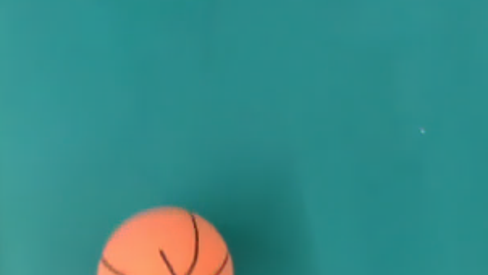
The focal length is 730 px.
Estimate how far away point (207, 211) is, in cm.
36.3
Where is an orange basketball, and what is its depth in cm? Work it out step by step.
Pixel: (164, 266)
Endpoints: (101, 263), (232, 268)
Size in pixels = √((232 − 101)² + (268 − 263)²) = 131 px
True size ≈ 5.7 cm
Distance from the camera = focal length × true size / size in pixels = 730 × 5.7 / 131 = 31.8 cm
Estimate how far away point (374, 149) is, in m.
0.36
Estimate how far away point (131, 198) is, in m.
0.37
